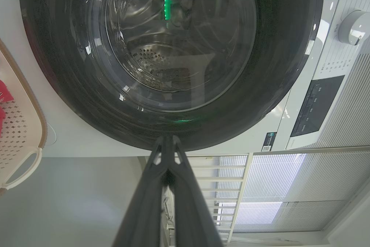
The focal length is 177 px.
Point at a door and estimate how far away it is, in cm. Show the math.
Position in the image: (273, 56)
Endpoints: (39, 67), (302, 67)
Size in pixels = 302 - 39 = 263 px
Physical size ≈ 48.8 cm
Distance from the camera = focal length * physical size / size in pixels = 177 * 48.8 / 263 = 32.8 cm
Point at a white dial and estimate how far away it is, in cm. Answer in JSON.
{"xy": [355, 25], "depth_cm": 29.4}
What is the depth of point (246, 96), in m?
0.36
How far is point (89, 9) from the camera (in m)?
0.32
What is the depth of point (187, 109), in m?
0.41
